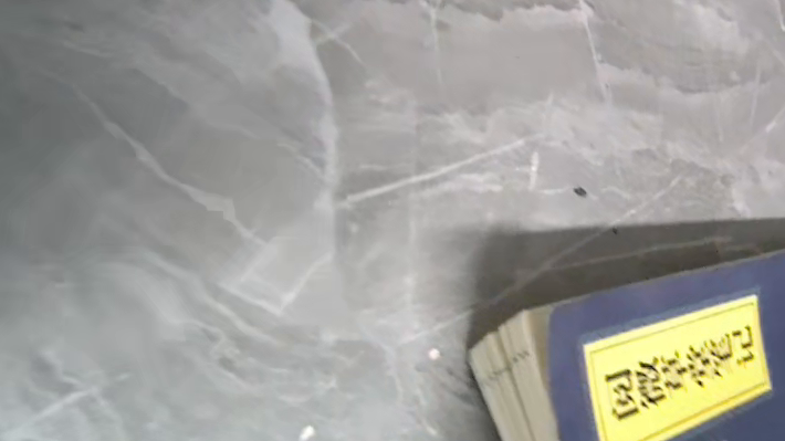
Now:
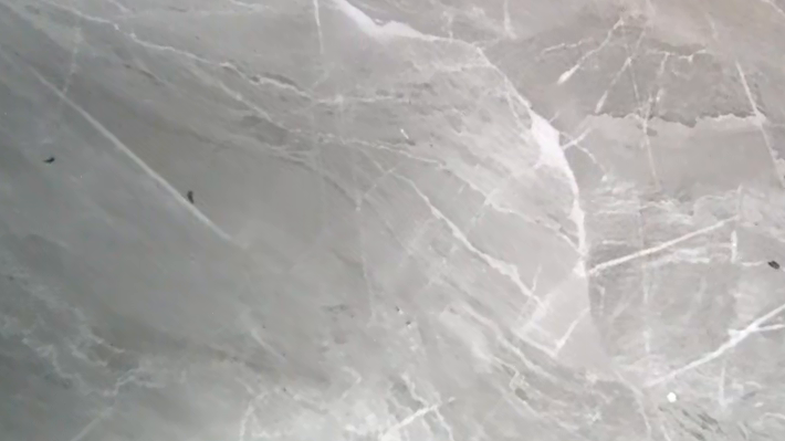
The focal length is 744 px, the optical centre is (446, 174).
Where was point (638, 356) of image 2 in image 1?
[395, 307]
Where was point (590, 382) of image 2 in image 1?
[327, 343]
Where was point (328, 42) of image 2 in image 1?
out of view
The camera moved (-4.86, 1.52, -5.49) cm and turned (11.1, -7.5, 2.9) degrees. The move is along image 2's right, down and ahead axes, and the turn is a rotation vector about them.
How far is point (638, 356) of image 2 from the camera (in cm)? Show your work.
In image 1: (395, 307)
Lens distortion: small, but non-square pixels can throw off triangulation
Depth ≈ 24.4 cm
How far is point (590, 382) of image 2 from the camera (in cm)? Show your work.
In image 1: (327, 343)
Lens distortion: small, but non-square pixels can throw off triangulation
Depth ≈ 23.4 cm
